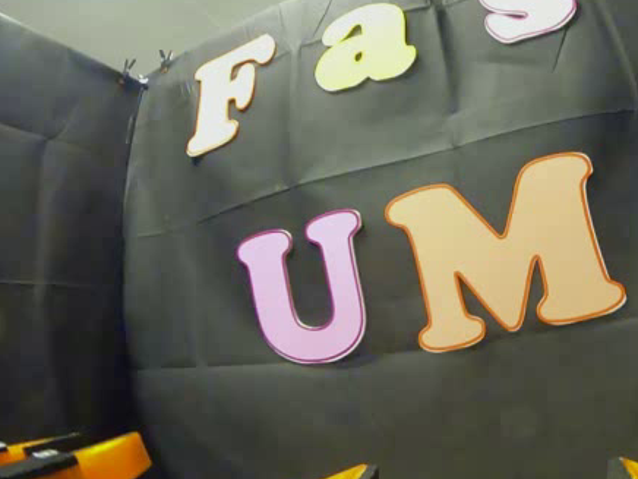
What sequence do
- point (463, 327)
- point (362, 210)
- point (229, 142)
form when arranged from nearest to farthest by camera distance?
1. point (463, 327)
2. point (362, 210)
3. point (229, 142)

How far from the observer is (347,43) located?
1026mm

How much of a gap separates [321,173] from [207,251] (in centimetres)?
33.6

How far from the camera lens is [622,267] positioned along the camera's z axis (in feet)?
2.163

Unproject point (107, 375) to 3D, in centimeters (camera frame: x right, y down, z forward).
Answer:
(-56.4, 35.3, 110.3)

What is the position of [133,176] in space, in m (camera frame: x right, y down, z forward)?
(-0.532, -0.206, 1.285)

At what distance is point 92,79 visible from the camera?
3.483ft

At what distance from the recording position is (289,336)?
945mm

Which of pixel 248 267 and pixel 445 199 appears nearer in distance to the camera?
pixel 445 199

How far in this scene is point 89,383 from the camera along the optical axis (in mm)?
1035

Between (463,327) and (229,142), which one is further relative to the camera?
(229,142)

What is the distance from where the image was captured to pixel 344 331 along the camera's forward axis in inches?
34.80

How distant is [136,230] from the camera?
123.9 cm

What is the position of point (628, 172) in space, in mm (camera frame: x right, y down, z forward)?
(504, -145, 684)

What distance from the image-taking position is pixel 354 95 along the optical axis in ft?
3.230

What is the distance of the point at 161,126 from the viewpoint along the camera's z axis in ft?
4.175

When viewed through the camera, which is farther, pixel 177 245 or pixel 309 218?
pixel 177 245

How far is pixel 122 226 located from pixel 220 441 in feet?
2.245

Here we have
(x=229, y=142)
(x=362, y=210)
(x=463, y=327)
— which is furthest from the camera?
(x=229, y=142)

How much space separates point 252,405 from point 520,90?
883mm

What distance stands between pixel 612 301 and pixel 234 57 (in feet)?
3.614

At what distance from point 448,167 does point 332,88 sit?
13.77 inches

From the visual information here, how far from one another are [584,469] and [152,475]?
1.048m
